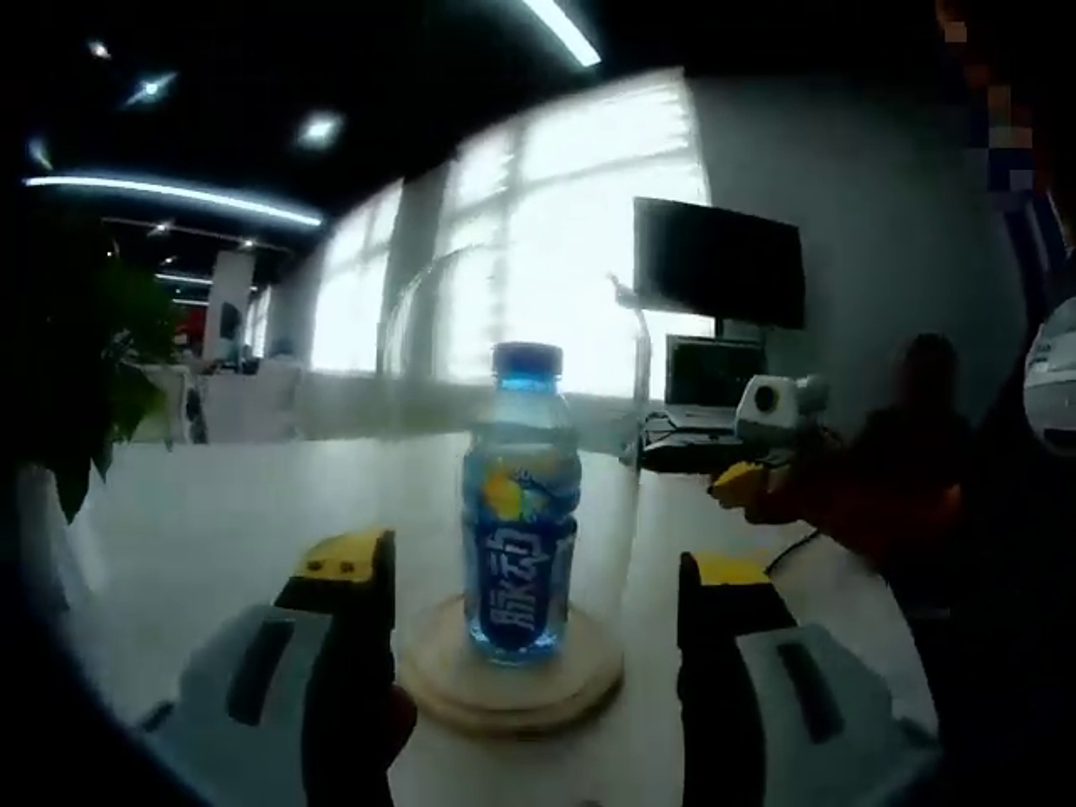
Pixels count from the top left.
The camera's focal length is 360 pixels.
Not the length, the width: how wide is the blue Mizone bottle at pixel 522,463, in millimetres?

A gripper closing on the blue Mizone bottle at pixel 522,463 needs an opening of about 63mm.

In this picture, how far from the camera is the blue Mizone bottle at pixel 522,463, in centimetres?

The z-distance from the camera to the blue Mizone bottle at pixel 522,463 is 17.8cm.

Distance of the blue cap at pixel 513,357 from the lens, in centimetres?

From the viewpoint of this photo, the blue cap at pixel 513,357 is 19.1cm away.

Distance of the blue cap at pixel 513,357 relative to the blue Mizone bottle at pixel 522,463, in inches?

The estimated distance from the blue cap at pixel 513,357 to the blue Mizone bottle at pixel 522,463 is 2.2in.

